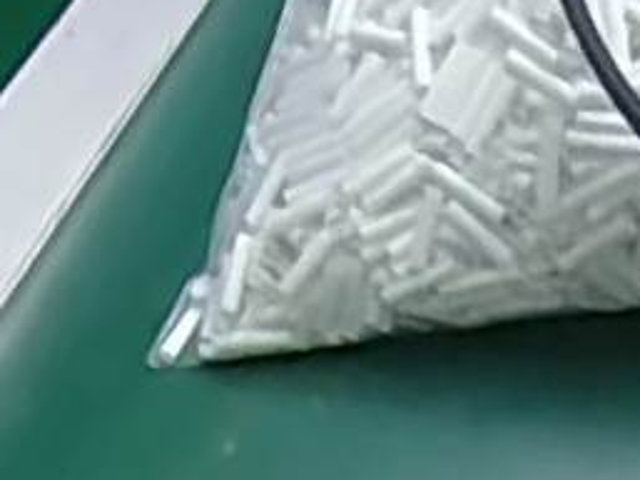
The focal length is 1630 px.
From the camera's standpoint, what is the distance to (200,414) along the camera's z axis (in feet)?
1.471

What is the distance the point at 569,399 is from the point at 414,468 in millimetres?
45

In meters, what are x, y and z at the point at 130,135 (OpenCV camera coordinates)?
(-0.060, -0.033, 0.514)

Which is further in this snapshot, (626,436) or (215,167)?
(215,167)

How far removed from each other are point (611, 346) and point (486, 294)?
0.037 m

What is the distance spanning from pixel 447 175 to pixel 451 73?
0.088 ft

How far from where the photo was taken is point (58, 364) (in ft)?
1.520

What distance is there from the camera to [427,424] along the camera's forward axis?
43.5 cm

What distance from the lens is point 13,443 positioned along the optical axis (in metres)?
0.443

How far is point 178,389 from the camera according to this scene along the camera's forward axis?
0.456 meters

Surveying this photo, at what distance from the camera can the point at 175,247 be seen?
0.481 meters

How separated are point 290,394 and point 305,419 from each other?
0.035ft

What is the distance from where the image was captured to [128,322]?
1.547ft

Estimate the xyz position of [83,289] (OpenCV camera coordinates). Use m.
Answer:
(-0.070, 0.015, 0.482)

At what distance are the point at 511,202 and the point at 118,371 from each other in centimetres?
12.3

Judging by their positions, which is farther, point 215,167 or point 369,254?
point 215,167

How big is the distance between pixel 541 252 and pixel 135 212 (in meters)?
0.134

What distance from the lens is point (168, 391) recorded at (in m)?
0.456

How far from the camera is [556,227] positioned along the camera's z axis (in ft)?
1.372

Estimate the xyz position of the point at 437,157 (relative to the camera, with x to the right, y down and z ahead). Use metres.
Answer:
(0.030, -0.021, 0.423)

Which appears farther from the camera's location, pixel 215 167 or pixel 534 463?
pixel 215 167
